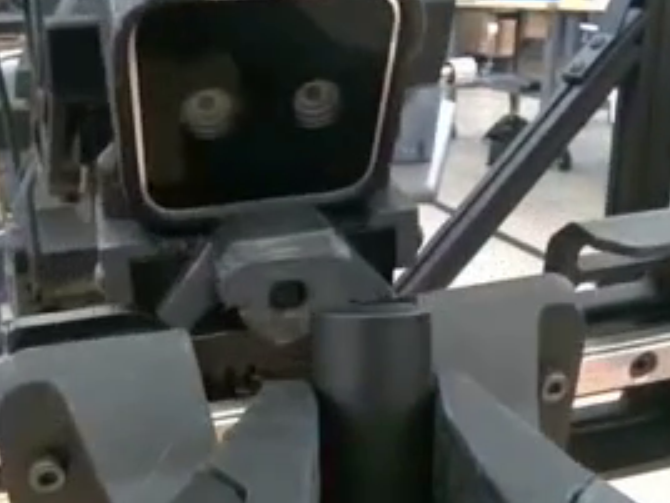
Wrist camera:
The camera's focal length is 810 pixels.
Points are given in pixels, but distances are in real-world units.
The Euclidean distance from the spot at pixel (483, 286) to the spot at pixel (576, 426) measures 6 centimeters.
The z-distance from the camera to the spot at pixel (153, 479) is 11 centimeters.
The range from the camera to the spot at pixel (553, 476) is 8 centimeters.
